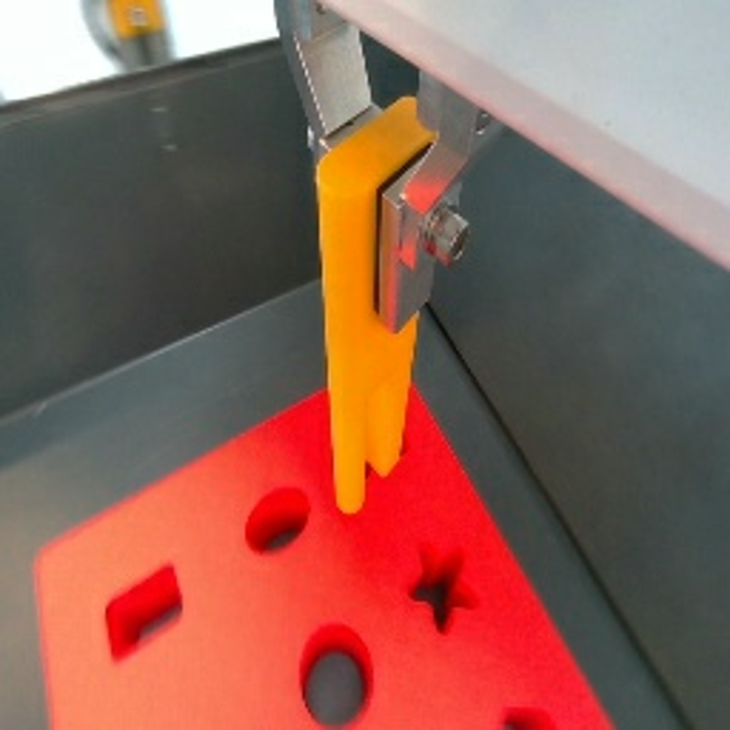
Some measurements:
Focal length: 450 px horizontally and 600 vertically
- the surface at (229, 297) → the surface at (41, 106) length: 6 in
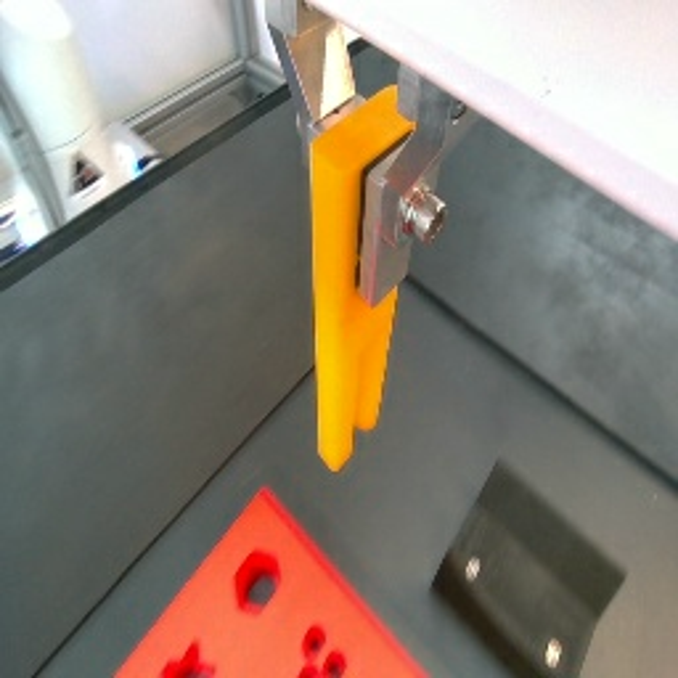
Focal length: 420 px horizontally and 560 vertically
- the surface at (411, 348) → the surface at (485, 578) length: 8 in
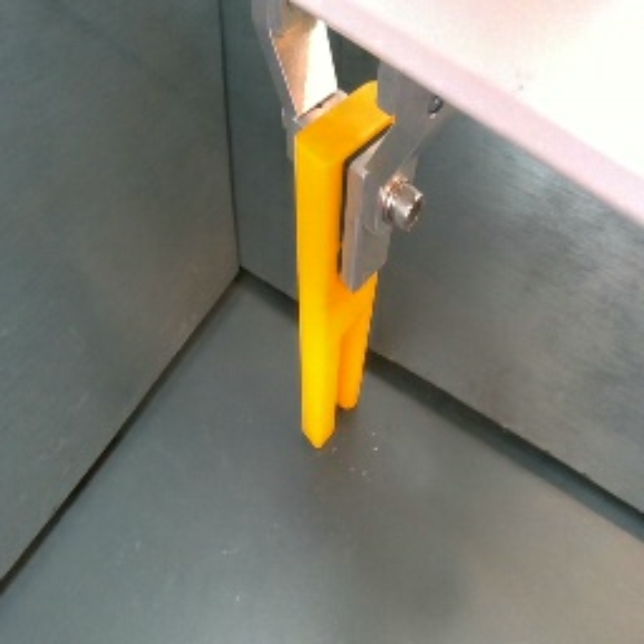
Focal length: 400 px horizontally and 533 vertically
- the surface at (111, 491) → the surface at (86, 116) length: 7 in
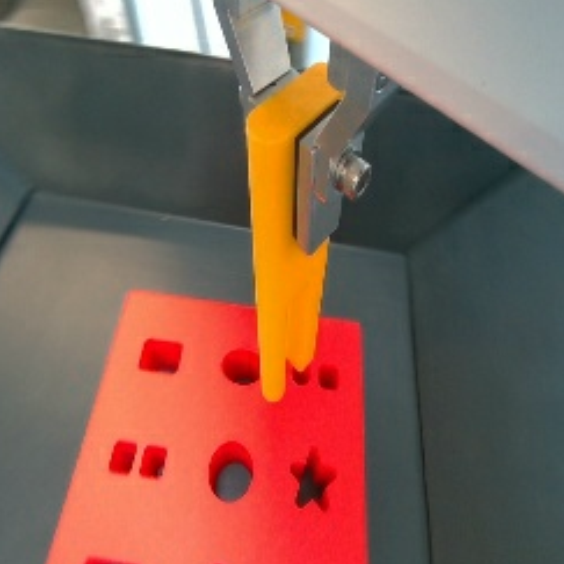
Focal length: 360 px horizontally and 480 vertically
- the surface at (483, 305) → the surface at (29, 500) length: 18 in
